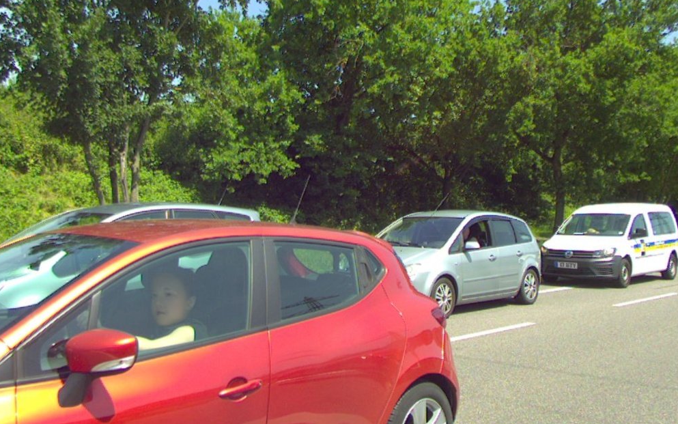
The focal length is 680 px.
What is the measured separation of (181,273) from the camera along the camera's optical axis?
9.90 ft

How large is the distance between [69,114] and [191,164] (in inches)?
653

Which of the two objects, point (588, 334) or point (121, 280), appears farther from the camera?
point (588, 334)

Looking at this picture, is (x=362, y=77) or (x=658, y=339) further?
(x=362, y=77)

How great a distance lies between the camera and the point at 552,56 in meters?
24.0

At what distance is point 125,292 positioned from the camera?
3.78 meters

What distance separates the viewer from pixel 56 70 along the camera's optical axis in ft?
35.1

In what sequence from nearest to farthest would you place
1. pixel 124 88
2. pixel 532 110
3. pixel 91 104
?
pixel 91 104, pixel 124 88, pixel 532 110

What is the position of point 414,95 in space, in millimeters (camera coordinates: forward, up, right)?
(26304, 4236, 2743)

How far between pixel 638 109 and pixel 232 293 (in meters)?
23.2

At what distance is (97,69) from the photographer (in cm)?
1148

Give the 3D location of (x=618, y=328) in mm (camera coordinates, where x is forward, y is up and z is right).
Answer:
(9445, -1462, 3582)

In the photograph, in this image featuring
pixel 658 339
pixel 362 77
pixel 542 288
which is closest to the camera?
pixel 658 339

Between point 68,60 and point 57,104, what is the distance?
0.80 metres

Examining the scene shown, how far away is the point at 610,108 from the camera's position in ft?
87.0

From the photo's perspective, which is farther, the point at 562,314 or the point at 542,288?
the point at 542,288

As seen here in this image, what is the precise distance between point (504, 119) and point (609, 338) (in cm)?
1608

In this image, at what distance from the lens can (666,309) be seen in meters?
11.5

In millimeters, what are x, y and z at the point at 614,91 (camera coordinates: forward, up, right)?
(23330, 3755, 8734)

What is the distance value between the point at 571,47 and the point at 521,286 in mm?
14598

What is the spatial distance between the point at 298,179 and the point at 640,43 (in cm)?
1274

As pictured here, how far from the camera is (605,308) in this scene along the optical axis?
37.4 ft

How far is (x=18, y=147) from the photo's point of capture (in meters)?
21.5
